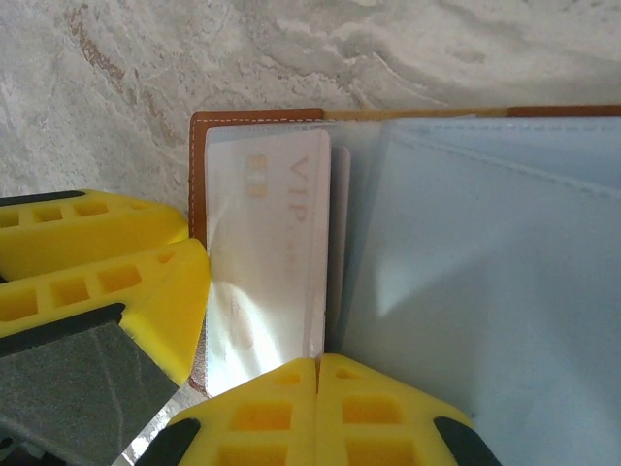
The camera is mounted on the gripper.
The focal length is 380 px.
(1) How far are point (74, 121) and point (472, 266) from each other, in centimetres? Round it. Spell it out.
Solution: twenty-one centimetres
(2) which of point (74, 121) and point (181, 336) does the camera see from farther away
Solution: point (74, 121)
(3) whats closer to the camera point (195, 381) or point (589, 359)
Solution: point (589, 359)
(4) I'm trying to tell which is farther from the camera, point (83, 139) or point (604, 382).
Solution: point (83, 139)
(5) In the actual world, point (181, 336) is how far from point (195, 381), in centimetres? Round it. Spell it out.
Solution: five centimetres
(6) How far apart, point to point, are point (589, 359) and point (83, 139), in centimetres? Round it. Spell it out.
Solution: twenty-two centimetres
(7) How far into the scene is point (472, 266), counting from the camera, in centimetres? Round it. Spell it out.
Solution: seven centimetres
